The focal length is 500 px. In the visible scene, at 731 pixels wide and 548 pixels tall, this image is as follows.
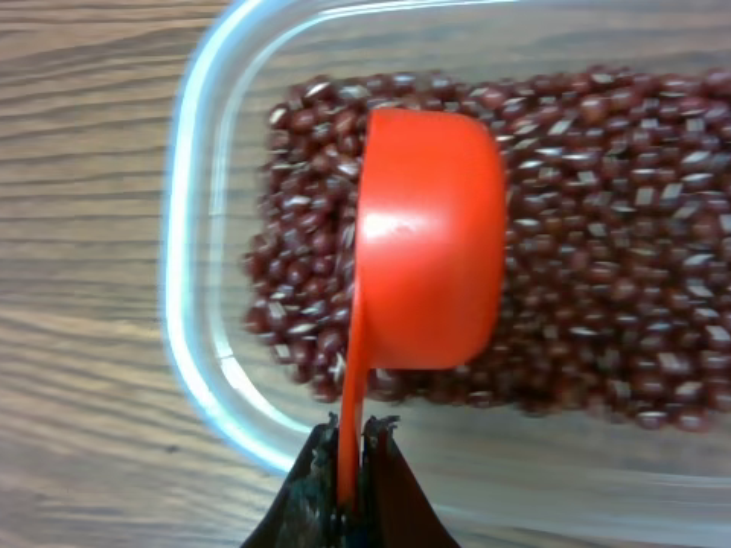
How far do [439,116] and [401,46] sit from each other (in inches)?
3.47

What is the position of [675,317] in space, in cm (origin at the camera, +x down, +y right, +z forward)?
(1.1, 7.8, 12.4)

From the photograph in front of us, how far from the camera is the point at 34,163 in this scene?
204mm

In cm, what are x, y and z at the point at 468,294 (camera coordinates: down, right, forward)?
(0.4, 1.9, 9.4)

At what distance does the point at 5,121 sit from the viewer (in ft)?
0.682

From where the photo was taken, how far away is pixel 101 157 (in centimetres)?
19.8

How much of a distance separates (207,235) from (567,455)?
5.17 inches

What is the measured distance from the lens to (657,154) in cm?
12.6

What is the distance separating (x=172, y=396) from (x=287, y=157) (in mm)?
110

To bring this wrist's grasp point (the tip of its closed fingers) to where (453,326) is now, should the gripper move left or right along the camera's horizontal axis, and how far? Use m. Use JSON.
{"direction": "right", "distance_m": 0.018}

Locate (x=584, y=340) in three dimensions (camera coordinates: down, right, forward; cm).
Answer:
(1.7, 5.8, 13.0)

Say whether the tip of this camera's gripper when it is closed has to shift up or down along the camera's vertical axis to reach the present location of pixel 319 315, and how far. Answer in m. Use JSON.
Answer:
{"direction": "up", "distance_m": 0.024}

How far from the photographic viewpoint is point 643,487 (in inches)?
6.14

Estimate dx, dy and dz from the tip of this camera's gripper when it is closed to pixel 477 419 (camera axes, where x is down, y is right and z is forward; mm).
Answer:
(14, 38, 72)

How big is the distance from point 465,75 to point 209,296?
4.60 inches

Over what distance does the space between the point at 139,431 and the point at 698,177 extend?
203mm

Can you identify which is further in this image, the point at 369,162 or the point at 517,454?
the point at 517,454

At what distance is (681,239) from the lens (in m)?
0.125

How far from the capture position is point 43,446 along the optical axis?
19.9cm

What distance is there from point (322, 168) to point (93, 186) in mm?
121

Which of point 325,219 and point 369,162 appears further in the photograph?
point 325,219

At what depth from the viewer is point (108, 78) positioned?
19.9cm

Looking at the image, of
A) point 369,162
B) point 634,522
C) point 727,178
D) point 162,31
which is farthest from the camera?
point 162,31

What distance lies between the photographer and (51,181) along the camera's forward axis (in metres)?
0.202

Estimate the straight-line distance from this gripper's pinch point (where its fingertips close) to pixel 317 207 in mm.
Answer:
62

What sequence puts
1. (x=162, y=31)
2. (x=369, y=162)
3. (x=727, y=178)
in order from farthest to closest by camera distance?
(x=162, y=31), (x=727, y=178), (x=369, y=162)
